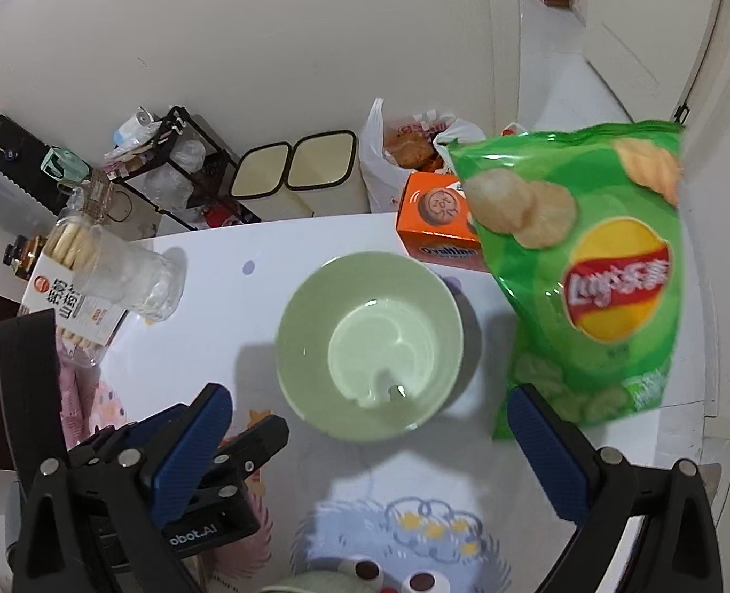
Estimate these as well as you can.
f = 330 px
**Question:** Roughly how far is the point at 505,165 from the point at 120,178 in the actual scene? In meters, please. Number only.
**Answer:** 1.143

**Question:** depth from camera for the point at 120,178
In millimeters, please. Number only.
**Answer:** 801

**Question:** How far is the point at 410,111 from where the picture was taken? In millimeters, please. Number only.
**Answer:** 805

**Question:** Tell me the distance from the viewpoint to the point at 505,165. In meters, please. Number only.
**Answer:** 0.122

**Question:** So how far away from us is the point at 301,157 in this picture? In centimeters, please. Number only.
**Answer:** 94.8

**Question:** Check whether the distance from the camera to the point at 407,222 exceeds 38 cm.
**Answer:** no

